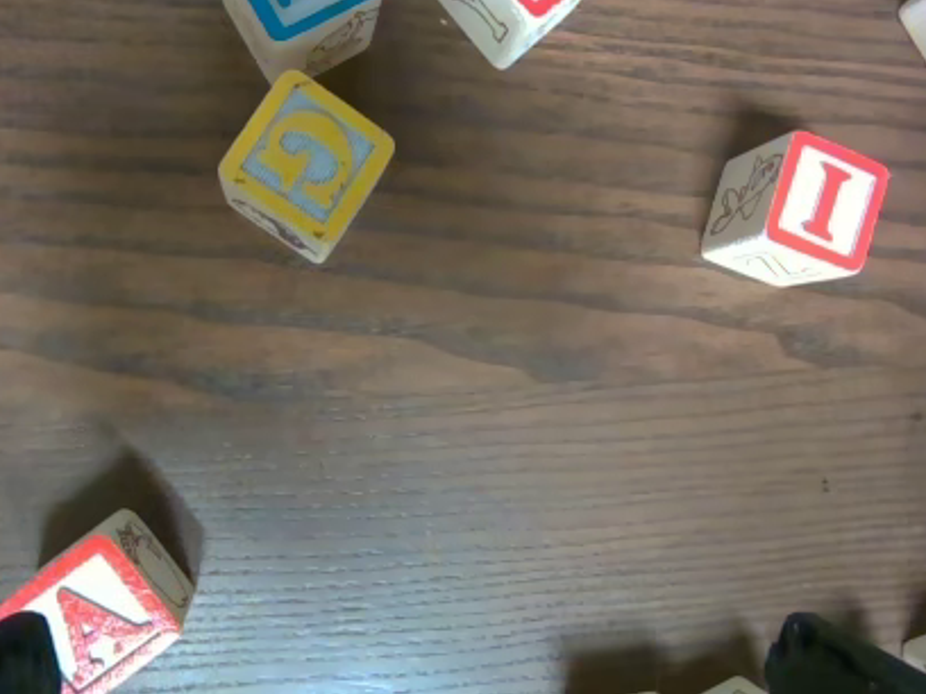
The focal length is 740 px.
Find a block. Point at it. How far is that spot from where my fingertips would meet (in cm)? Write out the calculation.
Where the fingertips would meet: pixel (401, 656), depth: about 9.5 cm
Block: pixel (307, 157), depth: about 16.7 cm
Forward = object depth - fingertip depth = 16.7 - 9.5 = 7.2 cm
Right of the fingertips: about -2.2 cm
Down from the fingertips: about -8.7 cm
Distance = sqrt(forward^2 + right^2 + down^2) = sqrt(7.2^2 + (-2.2)^2 + (-8.7)^2) = 11.5 cm
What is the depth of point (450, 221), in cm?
20.3
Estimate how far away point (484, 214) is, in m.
0.205
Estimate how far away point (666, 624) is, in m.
0.218
